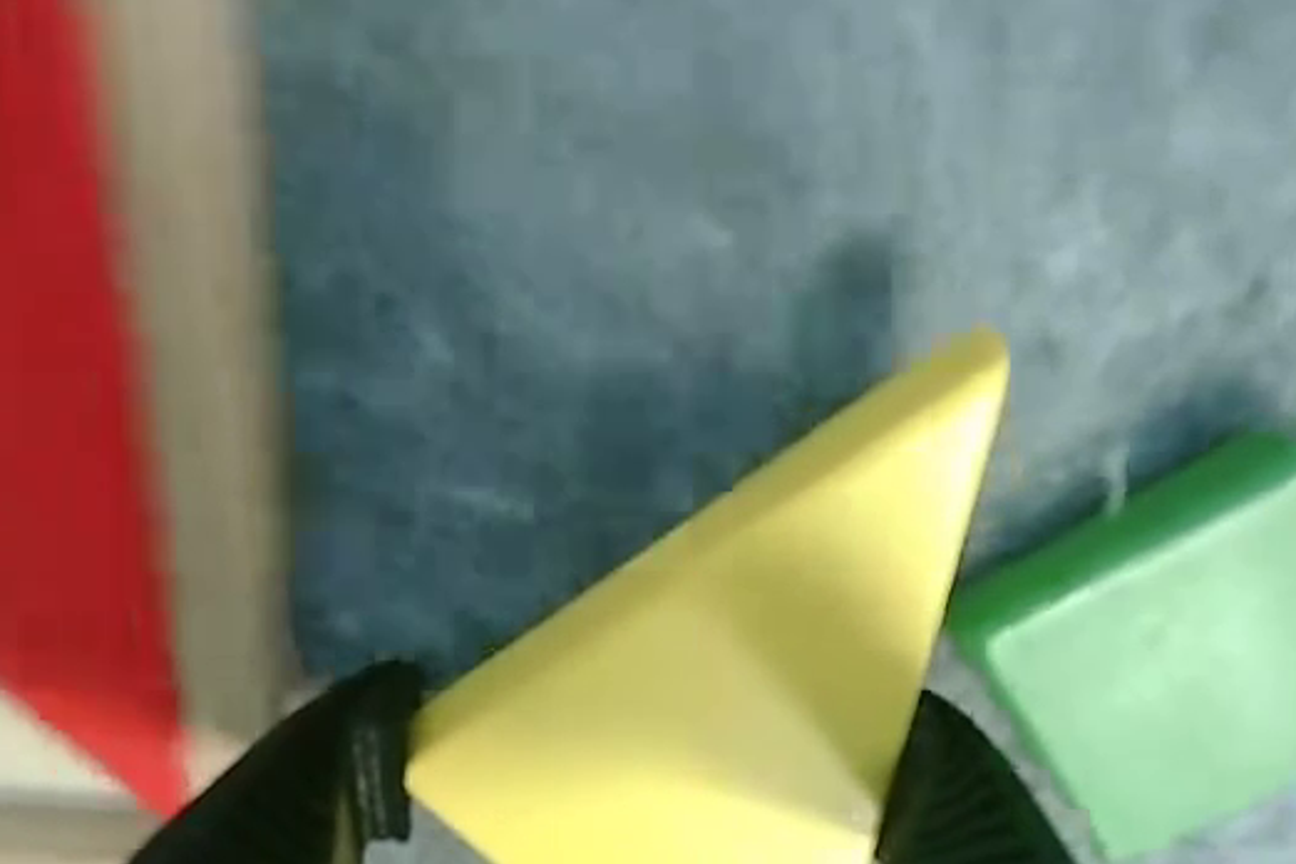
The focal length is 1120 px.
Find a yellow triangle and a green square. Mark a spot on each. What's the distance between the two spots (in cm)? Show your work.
Yellow triangle: pixel (723, 716), depth ≈ 10.5 cm
Green square: pixel (1140, 666), depth ≈ 10.6 cm
Offset across the image ≈ 4.0 cm
Depth offset = 10.6 − 10.5 = 0.1 cm
Total distance = √(offset across the image² + depth offset²) = √(4.0² + 0.1²) = 4.0 cm
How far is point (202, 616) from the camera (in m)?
0.113
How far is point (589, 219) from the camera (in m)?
0.103
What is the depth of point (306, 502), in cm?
11.7
